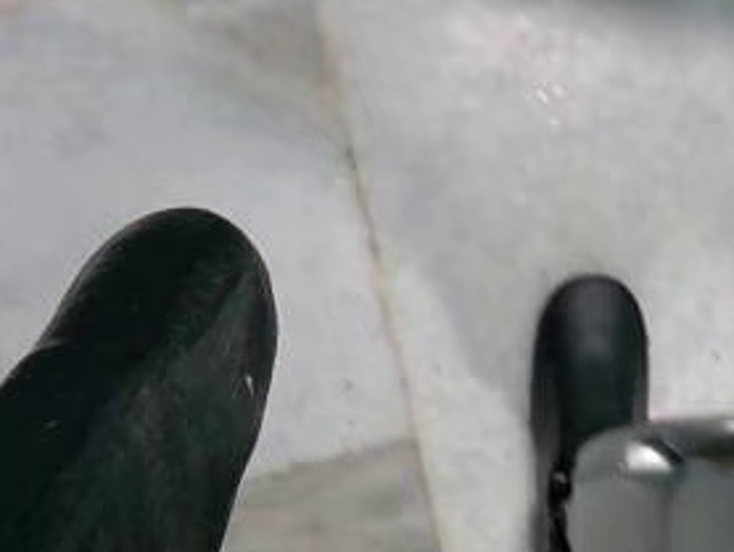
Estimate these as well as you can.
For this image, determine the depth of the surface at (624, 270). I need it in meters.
0.629 meters.
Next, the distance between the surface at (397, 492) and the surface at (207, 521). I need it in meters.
0.546 meters.
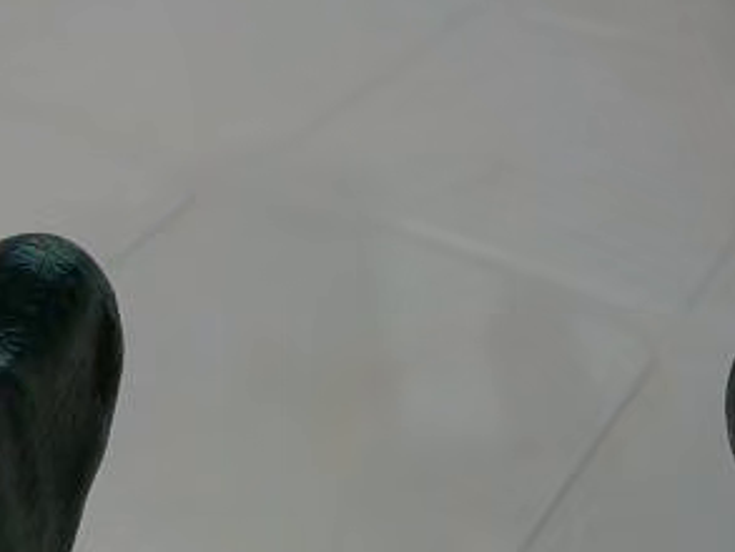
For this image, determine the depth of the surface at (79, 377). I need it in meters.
0.091 meters.
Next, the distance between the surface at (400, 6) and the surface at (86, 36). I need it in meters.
0.093 meters.
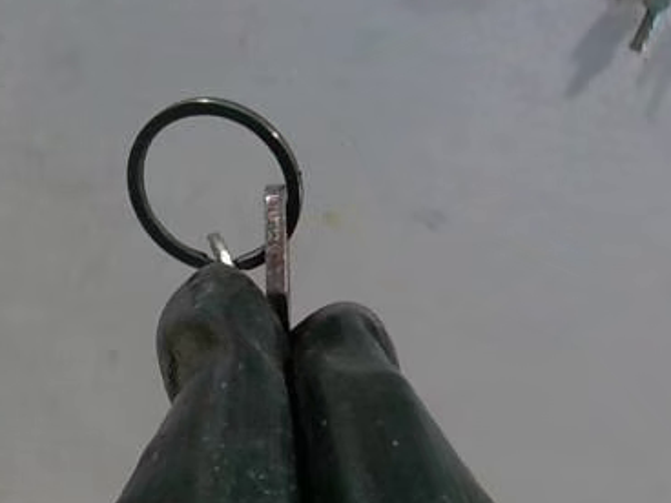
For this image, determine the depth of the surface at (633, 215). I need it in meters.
0.546 meters.
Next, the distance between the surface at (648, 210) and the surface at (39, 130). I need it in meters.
0.474 meters.
